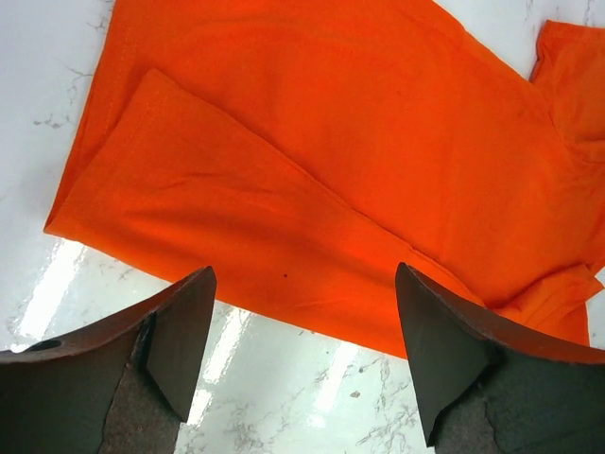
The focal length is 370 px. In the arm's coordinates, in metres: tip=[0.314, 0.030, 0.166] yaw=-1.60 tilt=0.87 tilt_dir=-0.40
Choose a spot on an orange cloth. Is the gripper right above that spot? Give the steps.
Orange cloth: pixel (299, 147)
Going straight down, the gripper lands at: (229, 237)
Offset right in the image: about 0.057 m
Offset up in the image: about 0.071 m
Image right, in the arm's axes = (cos(yaw), sin(yaw)) = (cos(-1.60), sin(-1.60)) = (-0.029, -1.000)
Image up, in the arm's axes = (-sin(yaw), cos(yaw)) = (1.000, -0.029)
Move = offset right * image right + offset up * image up = 0.057 * (-0.029, -1.000) + 0.071 * (1.000, -0.029) = (0.069, -0.059) m
New position = tip + move = (0.314, 0.030) + (0.069, -0.059) = (0.383, -0.029) m
Length of the move = sqrt(0.069^2 + (-0.059)^2) = 0.091 m
Lined up (within 0.02 m)? 0.091 >= 0.02, so no
